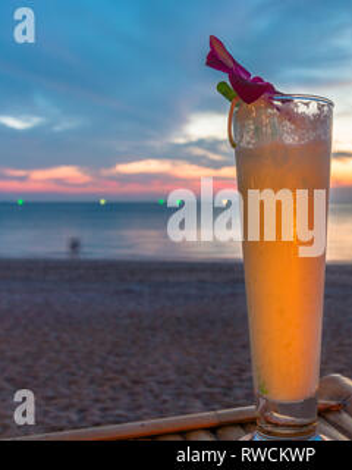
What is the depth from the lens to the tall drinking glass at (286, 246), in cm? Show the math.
Opposite edges: (283, 95), (268, 438)
True size parallel to the image plane ≈ 23.2 cm
Size in pixels = √((283 - 268)² + (438 - 95)²) = 343 px
Focal length ≈ 530 px
Depth = focal length · true size / size in pixels = 530 · 23.2 / 343 = 35.8 cm
